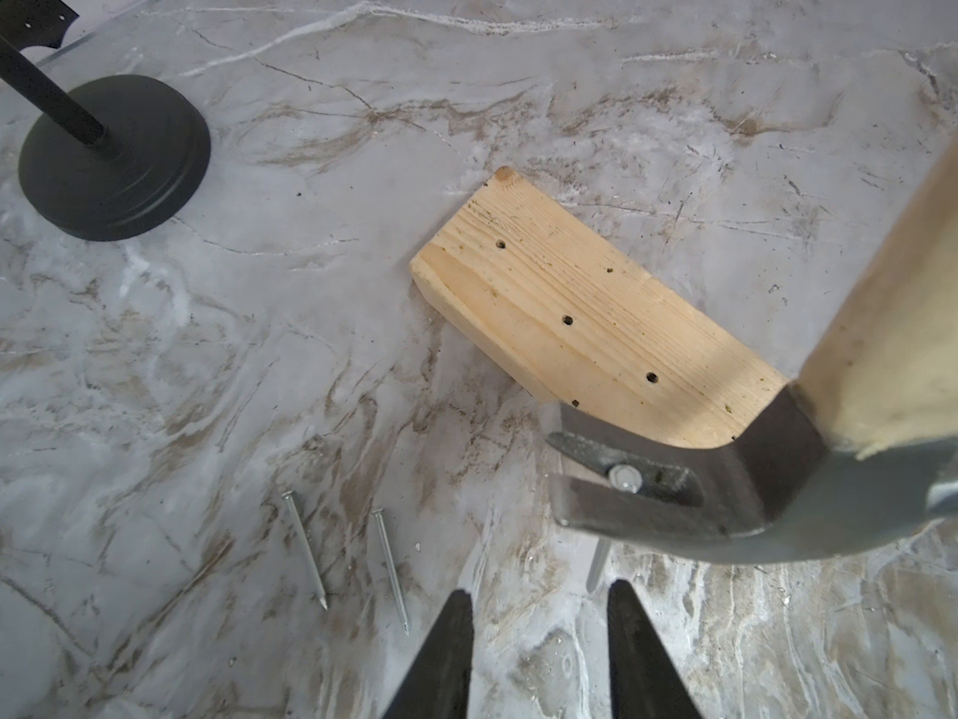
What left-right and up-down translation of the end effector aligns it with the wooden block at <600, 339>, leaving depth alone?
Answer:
36 mm to the right, 15 mm up.
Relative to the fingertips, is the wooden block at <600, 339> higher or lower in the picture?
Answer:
Higher.
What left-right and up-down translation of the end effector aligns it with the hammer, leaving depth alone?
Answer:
67 mm to the right, 43 mm up.
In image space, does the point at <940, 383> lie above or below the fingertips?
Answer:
Above.
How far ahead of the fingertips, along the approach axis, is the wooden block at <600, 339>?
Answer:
121 mm.
